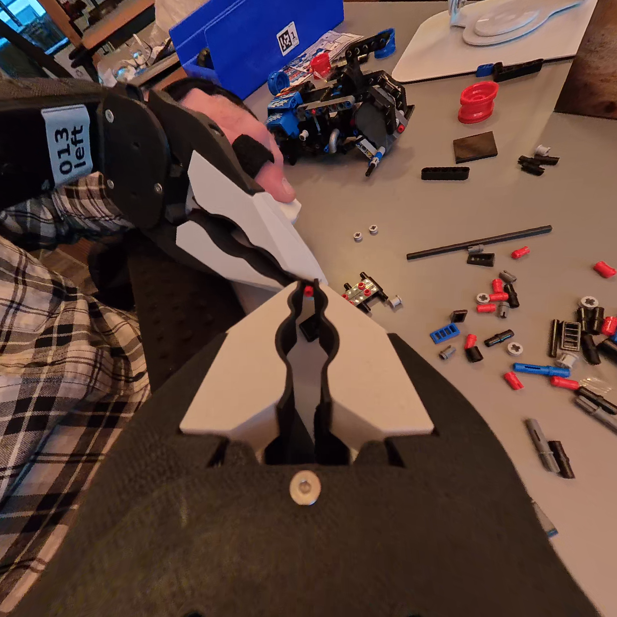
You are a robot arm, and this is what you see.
How far does the partly built vehicle near column 337, row 117 lie from the point of view of this shot?
Approx. 27.2 centimeters.
Which has the larger depth value, the grey table near column 400, row 200 or the long black axle near column 477, row 242?
The grey table.
what depth is the red wheel hub near column 477, row 102 at
Approx. 24.3 centimeters.
Estimate the distance from the camera to the spot at pixel column 223, row 123.
Approx. 16.6 centimeters.
From where the camera stands, is the spot at pixel column 565, row 191 or the spot at pixel column 203, row 231 closer?
The spot at pixel column 203, row 231.
